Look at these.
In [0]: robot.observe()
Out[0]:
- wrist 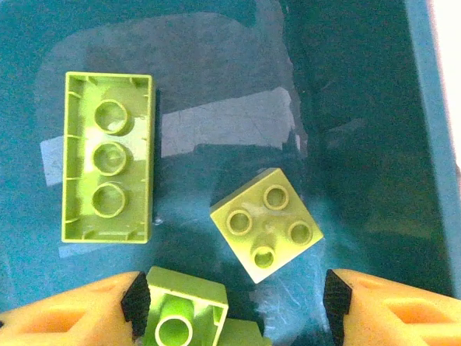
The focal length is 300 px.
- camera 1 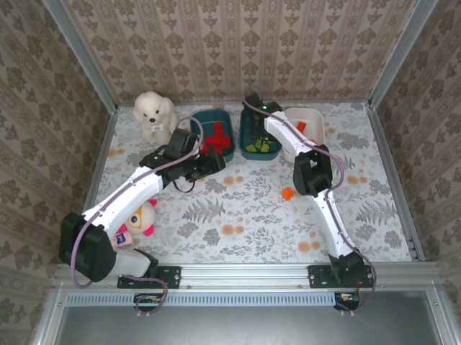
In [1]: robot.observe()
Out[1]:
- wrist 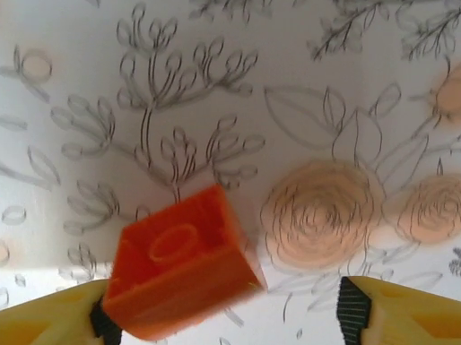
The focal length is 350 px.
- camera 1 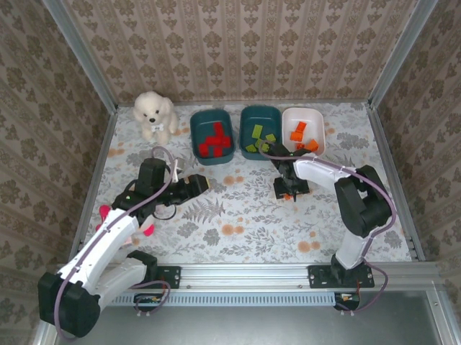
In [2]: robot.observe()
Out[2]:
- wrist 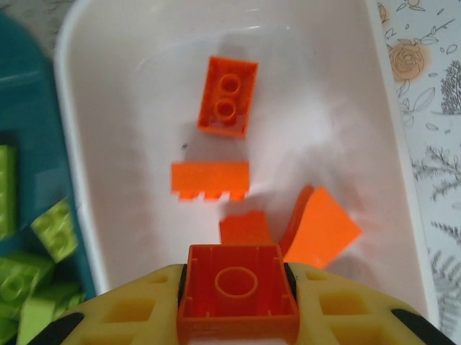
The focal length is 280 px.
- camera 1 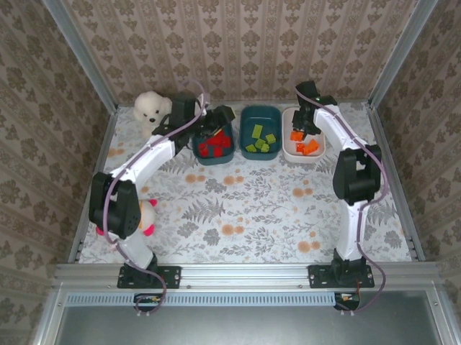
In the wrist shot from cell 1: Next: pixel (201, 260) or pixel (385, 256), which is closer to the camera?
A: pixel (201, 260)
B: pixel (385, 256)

A

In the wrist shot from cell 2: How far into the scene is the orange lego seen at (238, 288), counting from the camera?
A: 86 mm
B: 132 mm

A

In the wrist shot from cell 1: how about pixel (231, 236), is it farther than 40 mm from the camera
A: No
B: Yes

B

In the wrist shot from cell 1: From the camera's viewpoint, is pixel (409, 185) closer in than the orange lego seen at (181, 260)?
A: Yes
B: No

B

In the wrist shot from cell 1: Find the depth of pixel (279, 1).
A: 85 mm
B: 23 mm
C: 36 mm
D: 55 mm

A

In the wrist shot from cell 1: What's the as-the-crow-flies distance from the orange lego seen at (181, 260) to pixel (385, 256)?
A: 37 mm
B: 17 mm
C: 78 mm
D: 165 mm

C

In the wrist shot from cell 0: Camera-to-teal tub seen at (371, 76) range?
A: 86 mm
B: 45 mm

A

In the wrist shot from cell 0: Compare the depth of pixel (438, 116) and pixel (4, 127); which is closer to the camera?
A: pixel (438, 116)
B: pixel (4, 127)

A

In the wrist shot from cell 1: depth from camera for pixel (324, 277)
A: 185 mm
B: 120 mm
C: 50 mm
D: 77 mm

B

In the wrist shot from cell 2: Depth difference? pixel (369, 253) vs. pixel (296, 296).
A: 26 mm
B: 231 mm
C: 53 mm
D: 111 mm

D

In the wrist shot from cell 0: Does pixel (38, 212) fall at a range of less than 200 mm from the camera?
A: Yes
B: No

A

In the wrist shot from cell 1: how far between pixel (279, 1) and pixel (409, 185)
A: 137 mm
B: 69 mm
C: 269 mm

B

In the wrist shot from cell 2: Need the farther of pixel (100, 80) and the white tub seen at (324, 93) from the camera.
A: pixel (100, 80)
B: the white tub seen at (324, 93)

B

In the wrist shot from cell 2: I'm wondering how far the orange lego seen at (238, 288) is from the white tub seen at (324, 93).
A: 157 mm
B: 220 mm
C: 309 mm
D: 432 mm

A

